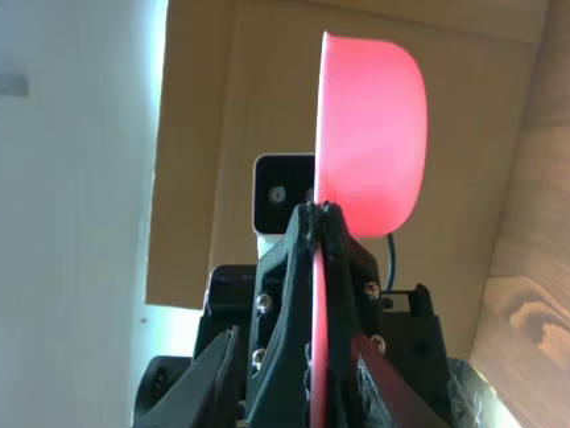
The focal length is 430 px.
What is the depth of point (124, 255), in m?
2.611
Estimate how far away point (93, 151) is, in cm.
249.1
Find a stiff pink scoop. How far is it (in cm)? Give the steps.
Position in the image: (387, 120)
Opposite edges: (317, 133), (425, 140)
Span in pixels = √((425 - 317)² + (140 - 133)²) = 108 px
Physical span ≈ 3.5 cm
Depth = focal length · physical span / span in pixels = 430 · 3.5 / 108 = 13.9 cm
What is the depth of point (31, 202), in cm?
256.5
